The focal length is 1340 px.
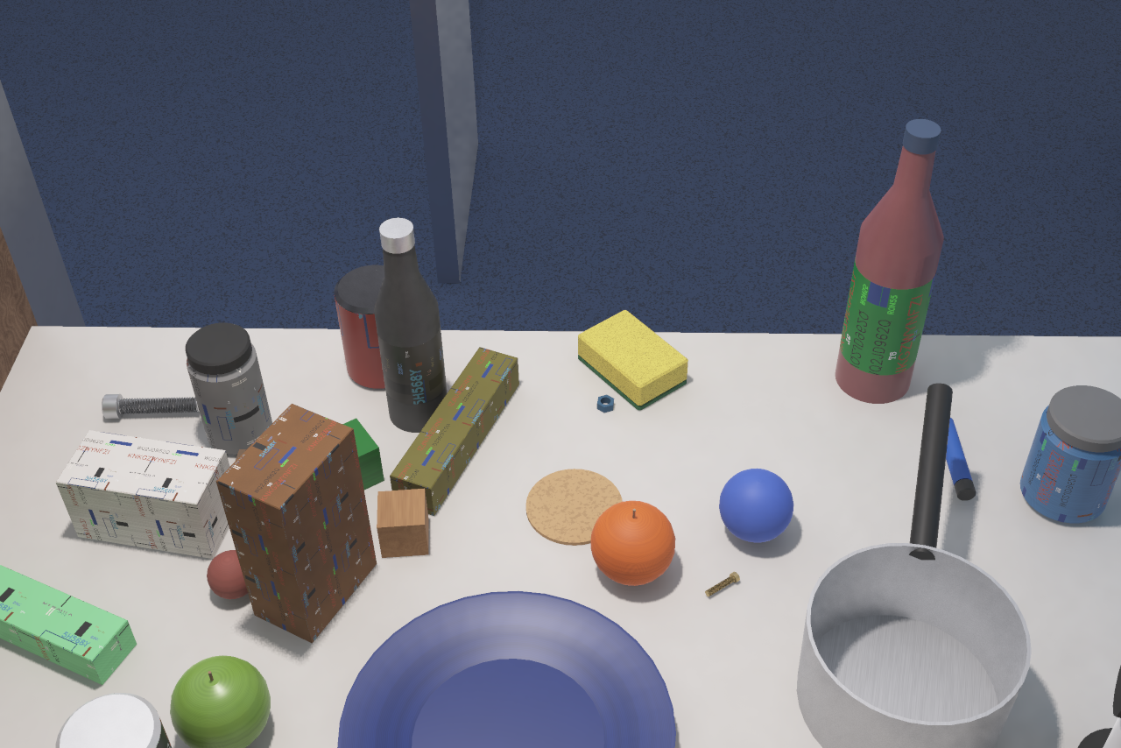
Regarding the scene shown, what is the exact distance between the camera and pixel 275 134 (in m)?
3.233

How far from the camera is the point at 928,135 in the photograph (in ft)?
3.794

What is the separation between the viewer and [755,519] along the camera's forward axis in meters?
1.175

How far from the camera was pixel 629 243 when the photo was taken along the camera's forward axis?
2906 mm

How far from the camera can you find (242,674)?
3.432 ft

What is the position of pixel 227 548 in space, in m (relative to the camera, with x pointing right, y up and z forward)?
(-0.304, -0.160, 1.222)

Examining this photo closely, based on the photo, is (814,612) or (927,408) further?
(927,408)

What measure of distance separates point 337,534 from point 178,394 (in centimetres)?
34.1

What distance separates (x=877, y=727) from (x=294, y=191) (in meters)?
2.337

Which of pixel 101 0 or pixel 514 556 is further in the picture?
pixel 101 0

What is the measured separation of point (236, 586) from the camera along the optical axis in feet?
3.789

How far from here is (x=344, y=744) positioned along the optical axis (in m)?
1.050

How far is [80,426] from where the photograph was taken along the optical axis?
4.390ft

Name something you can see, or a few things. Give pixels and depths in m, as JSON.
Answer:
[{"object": "sponge", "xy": [632, 359], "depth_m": 1.346}, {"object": "jar", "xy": [228, 386], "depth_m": 1.238}]

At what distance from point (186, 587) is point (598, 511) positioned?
377 millimetres

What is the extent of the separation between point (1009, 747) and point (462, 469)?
542mm

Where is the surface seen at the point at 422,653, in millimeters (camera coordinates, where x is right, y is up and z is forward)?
(-116, -234, 1120)

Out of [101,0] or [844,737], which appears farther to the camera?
[101,0]
